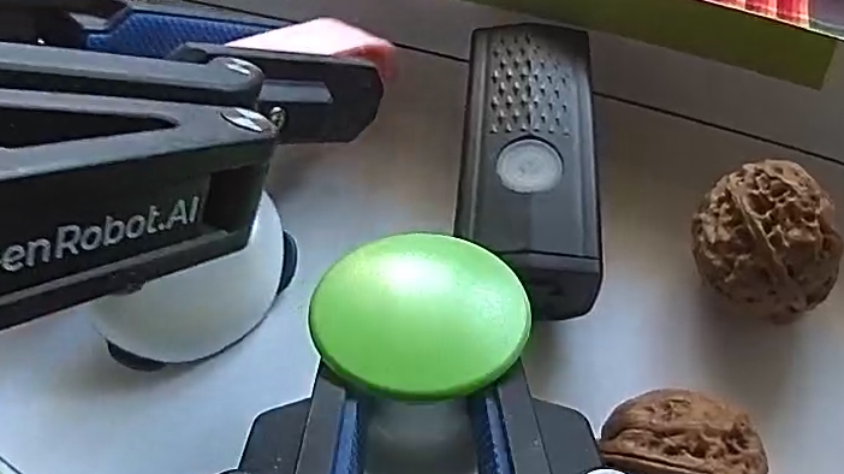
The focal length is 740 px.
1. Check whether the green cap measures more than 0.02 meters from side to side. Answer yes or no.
yes
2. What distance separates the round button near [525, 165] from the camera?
0.138 meters
